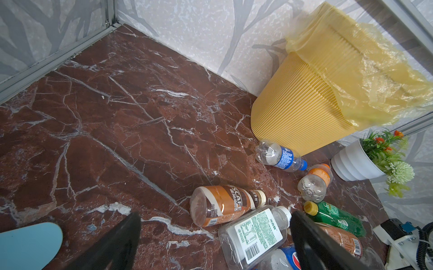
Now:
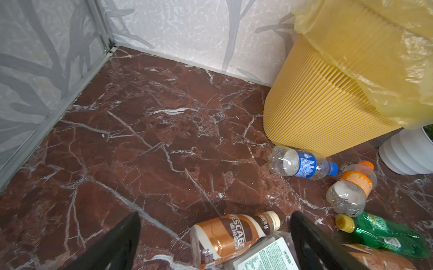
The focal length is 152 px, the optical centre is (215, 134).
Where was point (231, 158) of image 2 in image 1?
[224, 144]
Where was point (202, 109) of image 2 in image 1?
[201, 99]
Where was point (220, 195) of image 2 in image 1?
[215, 172]
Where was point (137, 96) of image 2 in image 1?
[140, 71]
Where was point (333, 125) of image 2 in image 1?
[310, 124]
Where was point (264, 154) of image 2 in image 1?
[251, 146]
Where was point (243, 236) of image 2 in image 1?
[240, 200]
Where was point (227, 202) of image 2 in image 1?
[221, 179]
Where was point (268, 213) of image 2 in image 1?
[257, 190]
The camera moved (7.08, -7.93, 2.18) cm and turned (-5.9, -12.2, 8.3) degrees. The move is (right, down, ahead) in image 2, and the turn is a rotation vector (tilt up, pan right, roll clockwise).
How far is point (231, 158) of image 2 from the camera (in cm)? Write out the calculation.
In image 1: (224, 144)
Lens distortion: small
With the camera's turn undone = (224, 144) rotated by (5.9, 12.2, -8.3) degrees = (258, 125)
Disparity in y = 125 - 158 = -33 px
Pixels from centre = 125 - 134 = -9 px
Depth = (focal length * move down - pixels from centre * move ahead) / disparity = (152 * (-7.93) - (-9) * 2.18) / (-33) = (-1205.36 - (-19.62)) / (-33) = -1185.74 / (-33) = 35.9 cm
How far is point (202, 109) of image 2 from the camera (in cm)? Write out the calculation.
In image 1: (201, 99)
Lens distortion: small
With the camera's turn undone = (201, 99) rotated by (5.9, 12.2, -8.3) degrees = (227, 82)
Disparity in y = 82 - 109 = -27 px
Pixels from centre = 82 - 134 = -52 px
Depth = (focal length * move down - pixels from centre * move ahead) / disparity = (152 * (-7.93) - (-52) * 2.18) / (-27) = (-1205.36 - (-113.36)) / (-27) = -1092 / (-27) = 40.4 cm
